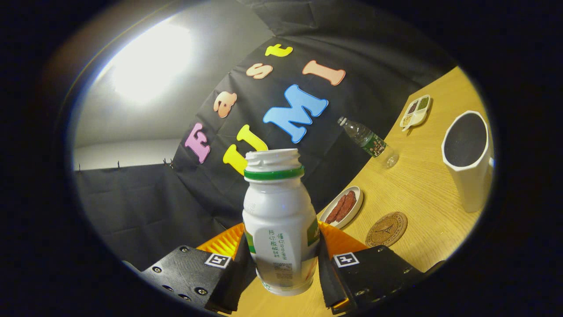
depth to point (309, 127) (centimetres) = 78
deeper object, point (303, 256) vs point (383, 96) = point (383, 96)
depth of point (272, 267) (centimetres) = 9
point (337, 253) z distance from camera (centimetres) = 7
